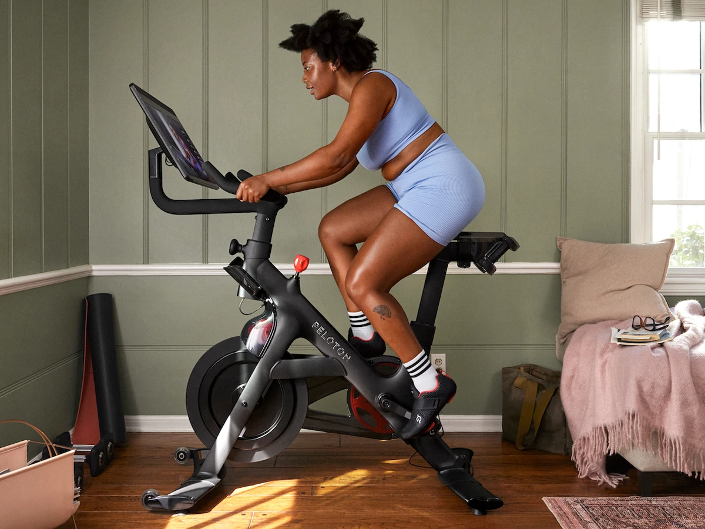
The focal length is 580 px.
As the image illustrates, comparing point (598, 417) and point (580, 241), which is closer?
point (598, 417)

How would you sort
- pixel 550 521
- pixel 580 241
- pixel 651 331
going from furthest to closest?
pixel 580 241 > pixel 651 331 > pixel 550 521

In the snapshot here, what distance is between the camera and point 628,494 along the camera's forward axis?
2.10 m

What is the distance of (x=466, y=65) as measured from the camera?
2.83 meters

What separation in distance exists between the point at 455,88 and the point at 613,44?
2.64 ft

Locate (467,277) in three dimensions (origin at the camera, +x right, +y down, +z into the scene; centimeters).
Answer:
(56, 6, 286)

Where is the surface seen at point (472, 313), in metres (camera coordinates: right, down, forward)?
(0.58, 0.24, 2.86)

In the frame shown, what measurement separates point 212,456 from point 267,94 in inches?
66.8

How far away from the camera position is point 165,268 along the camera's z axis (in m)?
2.76

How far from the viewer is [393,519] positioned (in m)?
1.85

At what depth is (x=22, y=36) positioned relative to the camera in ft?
7.03

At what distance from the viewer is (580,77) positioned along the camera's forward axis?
113 inches

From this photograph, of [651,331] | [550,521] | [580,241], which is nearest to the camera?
[550,521]

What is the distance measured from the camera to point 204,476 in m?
1.98

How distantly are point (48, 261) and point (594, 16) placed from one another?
278 cm

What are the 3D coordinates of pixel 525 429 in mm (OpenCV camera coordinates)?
(738, 707, 2504)

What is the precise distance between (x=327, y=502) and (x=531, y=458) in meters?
0.95

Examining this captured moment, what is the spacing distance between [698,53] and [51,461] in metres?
3.39

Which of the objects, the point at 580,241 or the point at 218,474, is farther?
the point at 580,241

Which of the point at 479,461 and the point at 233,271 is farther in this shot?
the point at 479,461

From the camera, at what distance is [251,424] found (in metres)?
2.08

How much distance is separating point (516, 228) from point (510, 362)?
2.16 ft

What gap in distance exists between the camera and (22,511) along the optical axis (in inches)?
59.6
